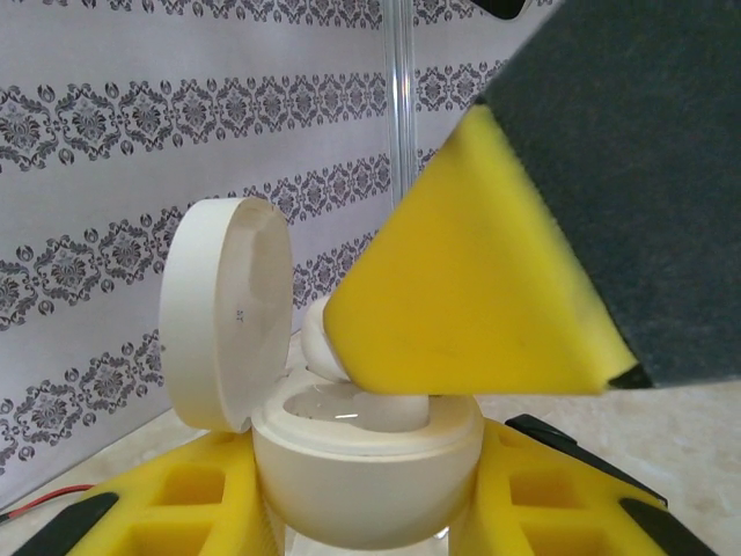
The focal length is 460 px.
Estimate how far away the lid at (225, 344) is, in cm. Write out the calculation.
True span ≈ 3.5 cm
Edges: (225, 199), (225, 430)
Span in pixels = 430 - 199 = 231 px
Distance = focal length × true span / span in pixels = 460 × 3.5 / 231 = 7.0 cm
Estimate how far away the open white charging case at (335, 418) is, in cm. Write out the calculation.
True span ≈ 5.6 cm
Edges: (168, 257), (446, 525)
Span in pixels = √((446 - 168)² + (525 - 257)²) = 386 px
Distance = focal length × true span / span in pixels = 460 × 5.6 / 386 = 6.7 cm
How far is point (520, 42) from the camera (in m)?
0.669
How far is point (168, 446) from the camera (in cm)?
49.9
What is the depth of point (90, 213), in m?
0.458
